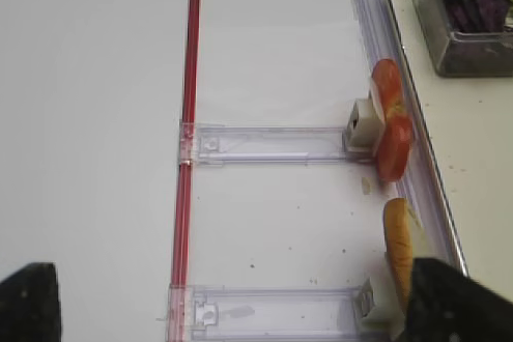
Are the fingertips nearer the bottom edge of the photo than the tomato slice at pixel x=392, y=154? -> Yes.
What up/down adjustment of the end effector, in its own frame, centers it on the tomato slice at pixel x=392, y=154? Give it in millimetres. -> down 42
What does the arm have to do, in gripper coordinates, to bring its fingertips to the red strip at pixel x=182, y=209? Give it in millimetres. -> left 35, then down 89, then forward 240
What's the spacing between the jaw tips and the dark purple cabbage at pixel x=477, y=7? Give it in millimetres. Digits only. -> 442
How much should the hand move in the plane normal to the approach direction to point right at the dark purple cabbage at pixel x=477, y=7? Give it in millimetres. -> right 223, then up 45
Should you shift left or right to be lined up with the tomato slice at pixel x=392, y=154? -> right
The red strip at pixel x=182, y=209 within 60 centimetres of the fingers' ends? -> Yes.
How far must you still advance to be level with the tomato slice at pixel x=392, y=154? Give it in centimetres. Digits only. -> 22.6
